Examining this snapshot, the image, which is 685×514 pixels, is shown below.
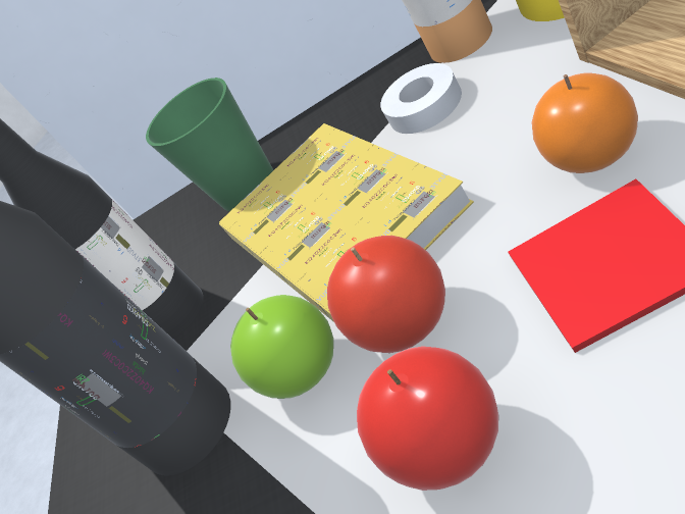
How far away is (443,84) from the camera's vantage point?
60.9 cm

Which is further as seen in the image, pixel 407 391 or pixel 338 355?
pixel 338 355

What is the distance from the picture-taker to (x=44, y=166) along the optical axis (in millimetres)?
509

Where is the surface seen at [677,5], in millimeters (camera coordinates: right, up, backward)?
(242, 182, -541)

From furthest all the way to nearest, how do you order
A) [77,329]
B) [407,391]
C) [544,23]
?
[544,23] → [77,329] → [407,391]

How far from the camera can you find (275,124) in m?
0.973

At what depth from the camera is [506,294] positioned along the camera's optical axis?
1.500 feet

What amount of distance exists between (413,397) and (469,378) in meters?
0.030

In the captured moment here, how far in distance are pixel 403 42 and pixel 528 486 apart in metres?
0.692

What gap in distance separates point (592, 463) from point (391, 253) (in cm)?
15.6

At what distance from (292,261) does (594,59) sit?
10.65 inches

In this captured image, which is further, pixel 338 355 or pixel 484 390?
pixel 338 355

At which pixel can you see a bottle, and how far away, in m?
(80,216), 0.519 m

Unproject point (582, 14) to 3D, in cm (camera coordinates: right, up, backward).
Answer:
(17.4, 17.6, -54.2)

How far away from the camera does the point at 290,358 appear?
447 millimetres

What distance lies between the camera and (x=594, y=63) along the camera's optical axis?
558mm

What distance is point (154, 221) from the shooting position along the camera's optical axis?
74.6 cm

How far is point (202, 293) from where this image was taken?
2.032ft

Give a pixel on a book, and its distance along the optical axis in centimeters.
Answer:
(339, 208), 56.4 centimeters

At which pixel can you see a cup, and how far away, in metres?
(212, 144), 0.619 metres
